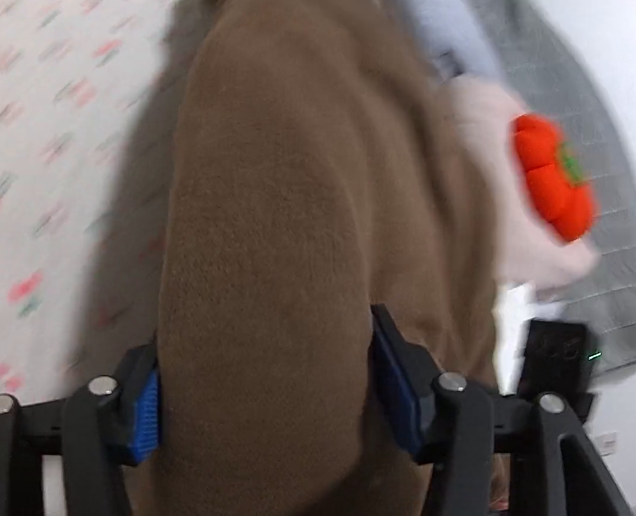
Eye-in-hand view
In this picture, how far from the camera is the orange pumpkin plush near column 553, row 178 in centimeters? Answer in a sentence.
From the lens, the orange pumpkin plush near column 553, row 178 is about 73 cm away.

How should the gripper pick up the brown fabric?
Pinch a fold and lift slowly.

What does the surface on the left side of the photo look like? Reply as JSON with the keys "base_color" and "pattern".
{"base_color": "white", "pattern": "small scattered pink and green flower-like print"}

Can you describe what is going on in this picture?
A black gripper with blue pads has its jaws on either side of a brown, soft-looking piece of fabric. A white sheet with a small flower-like print is on the left, and on the right there is a pale pink item with a bright red-orange pumpkin-shaped object on it. A grey quilted-looking surface and a small black device are also on the right.

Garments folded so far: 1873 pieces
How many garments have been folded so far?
So far, 1873 pieces have been folded.

